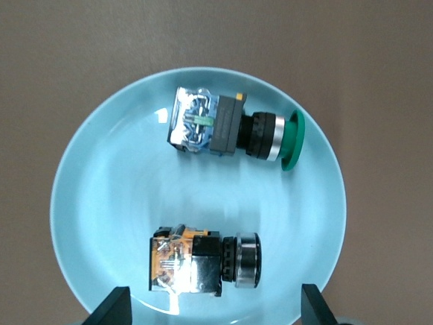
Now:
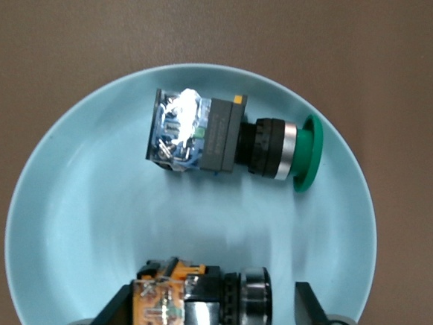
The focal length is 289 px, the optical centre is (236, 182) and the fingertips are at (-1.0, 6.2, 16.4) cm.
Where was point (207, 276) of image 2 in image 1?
[210, 236]
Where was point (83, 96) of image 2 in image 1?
[114, 91]
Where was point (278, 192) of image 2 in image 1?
[269, 172]
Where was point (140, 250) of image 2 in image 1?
[155, 217]
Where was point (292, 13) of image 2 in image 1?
[282, 27]
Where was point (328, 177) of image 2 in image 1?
[309, 161]
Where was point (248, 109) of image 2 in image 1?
[246, 104]
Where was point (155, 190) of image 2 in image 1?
[170, 168]
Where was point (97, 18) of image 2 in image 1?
[123, 27]
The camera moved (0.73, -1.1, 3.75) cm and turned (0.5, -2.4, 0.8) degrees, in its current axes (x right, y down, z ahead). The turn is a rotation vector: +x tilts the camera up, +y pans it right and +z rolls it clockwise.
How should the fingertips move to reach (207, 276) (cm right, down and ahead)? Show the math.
Match in image 1: (210, 236)
Lens distortion: small
Without the rotation = (210, 236) rotated by (-0.5, 2.4, -0.8) degrees = (223, 239)
Disparity in y = 239 − 276 = -37 px
Pixels from centre = 239 − 182 = 57 px
Depth = (focal length × move down − pixels from centre × move ahead) ÷ disparity = (289 × (-1.1) − 57 × 3.75) ÷ (-37) = (-317.9 − 213.75) ÷ (-37) = -531.65 ÷ (-37) = 14.4 cm
Right of the camera = (x − centre x) × depth ÷ focal length = (207 − 236) × 14.4 ÷ 289 = -1.4 cm
Down from the camera = (y − centre y) × depth ÷ focal length = (276 − 182) × 14.4 ÷ 289 = 4.7 cm
From the fingertips = (right, down, depth) − fingertips = (-1.4, 4.7, 14.4) − (-1.0, 6.2, 16.4) = (-0.4, -1.5, -2.0) cm
Would closing now pinch that exact spot? maybe
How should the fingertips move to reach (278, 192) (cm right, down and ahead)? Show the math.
Match in image 1: (269, 172)
Lens distortion: small
Without the rotation = (269, 172) rotated by (-0.5, 2.4, -0.8) degrees = (281, 174)
Disparity in y = 174 − 192 = -18 px
Pixels from centre = 174 − 182 = -8 px
Depth = (focal length × move down − pixels from centre × move ahead) ÷ disparity = (289 × (-1.1) − (-8) × 3.75) ÷ (-18) = (-317.9 − (-30)) ÷ (-18) = -287.9 ÷ (-18) = 16.0 cm
Right of the camera = (x − centre x) × depth ÷ focal length = (278 − 236) × 16.0 ÷ 289 = 2.3 cm
Down from the camera = (y − centre y) × depth ÷ focal length = (192 − 182) × 16.0 ÷ 289 = 0.6 cm
From the fingertips = (right, down, depth) − fingertips = (2.3, 0.6, 16.0) − (-1.0, 6.2, 16.4) = (3.3, -5.6, -0.4) cm
Would closing now pinch that exact spot? no
